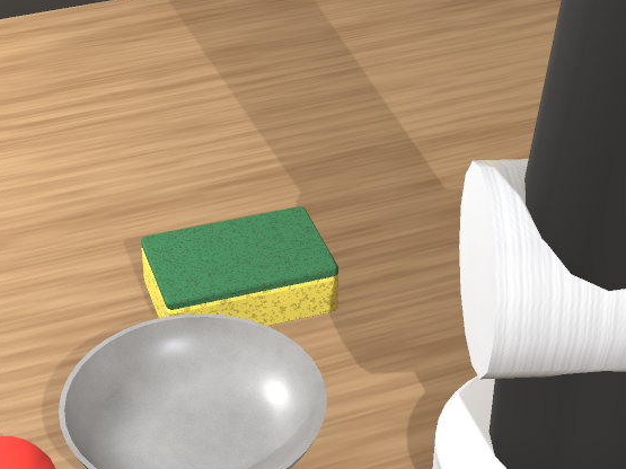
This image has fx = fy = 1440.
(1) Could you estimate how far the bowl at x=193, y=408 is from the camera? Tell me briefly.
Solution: About 0.803 meters.
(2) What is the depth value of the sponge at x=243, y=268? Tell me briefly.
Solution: Somewhere near 0.855 meters.
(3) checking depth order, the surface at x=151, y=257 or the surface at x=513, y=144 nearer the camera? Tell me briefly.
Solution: the surface at x=151, y=257
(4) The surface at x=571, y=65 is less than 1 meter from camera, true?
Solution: yes
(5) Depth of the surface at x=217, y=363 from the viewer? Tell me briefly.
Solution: Approximately 0.821 meters.
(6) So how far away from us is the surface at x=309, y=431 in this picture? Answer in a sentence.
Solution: I'd estimate 0.762 meters.
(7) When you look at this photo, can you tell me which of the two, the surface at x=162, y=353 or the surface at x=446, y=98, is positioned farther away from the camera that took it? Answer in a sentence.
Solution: The surface at x=446, y=98 sits farther back.
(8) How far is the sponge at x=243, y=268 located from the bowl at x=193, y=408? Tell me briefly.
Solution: 0.096 meters
